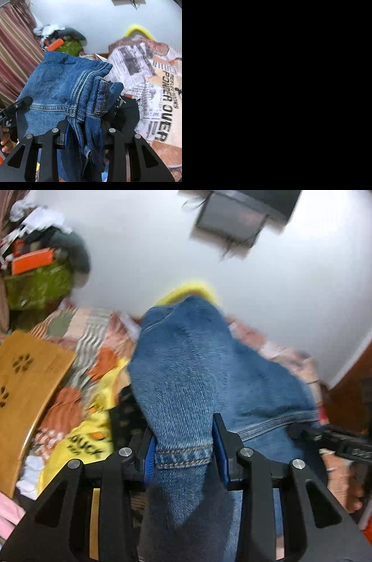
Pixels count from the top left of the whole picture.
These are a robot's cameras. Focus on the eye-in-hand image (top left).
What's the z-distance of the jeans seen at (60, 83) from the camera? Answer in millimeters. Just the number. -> 156
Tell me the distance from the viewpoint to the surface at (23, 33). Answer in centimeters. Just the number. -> 94.6
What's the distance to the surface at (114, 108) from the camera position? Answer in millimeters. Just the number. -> 267
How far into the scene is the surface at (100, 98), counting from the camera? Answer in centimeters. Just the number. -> 9.3
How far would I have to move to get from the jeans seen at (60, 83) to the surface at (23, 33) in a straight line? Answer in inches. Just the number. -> 68.7
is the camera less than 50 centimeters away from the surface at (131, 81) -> Yes.
